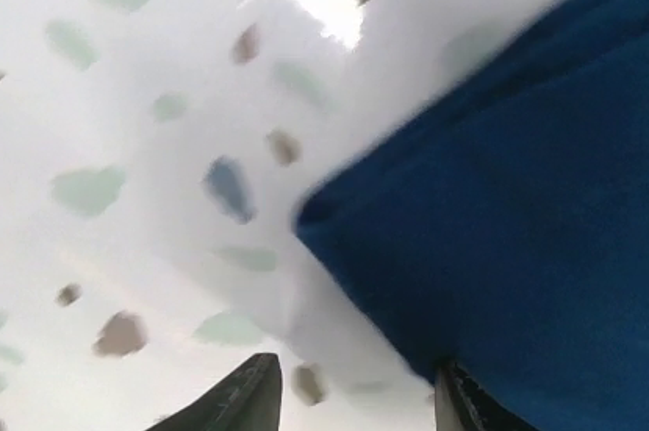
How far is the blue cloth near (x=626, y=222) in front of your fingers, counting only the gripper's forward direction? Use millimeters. approx. 12 mm
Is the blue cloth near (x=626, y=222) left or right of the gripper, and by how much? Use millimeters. right by 59 mm
